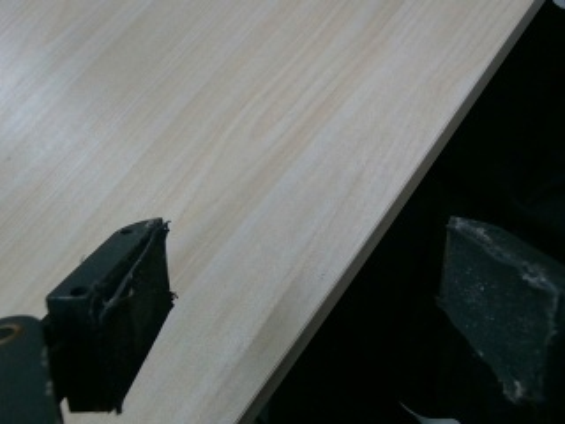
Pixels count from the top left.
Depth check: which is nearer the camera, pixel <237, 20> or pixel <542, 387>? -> pixel <542, 387>
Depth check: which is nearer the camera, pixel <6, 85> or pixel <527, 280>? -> pixel <527, 280>
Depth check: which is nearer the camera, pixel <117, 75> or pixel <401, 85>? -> pixel <401, 85>
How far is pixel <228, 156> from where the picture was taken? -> about 16.4 cm
